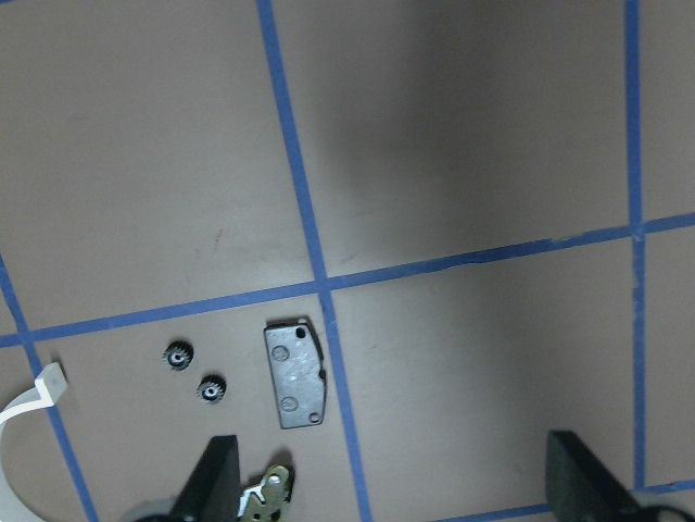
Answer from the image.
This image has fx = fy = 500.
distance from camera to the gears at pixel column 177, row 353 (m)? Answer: Estimated at 0.398 meters.
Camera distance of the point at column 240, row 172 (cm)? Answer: 36.6 centimeters from the camera.
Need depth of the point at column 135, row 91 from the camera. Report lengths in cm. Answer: It's 35.1 centimeters away.
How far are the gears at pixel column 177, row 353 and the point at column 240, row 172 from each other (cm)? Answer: 15.2 centimeters
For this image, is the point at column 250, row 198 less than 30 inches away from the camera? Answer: yes
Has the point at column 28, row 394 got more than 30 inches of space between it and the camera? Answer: no
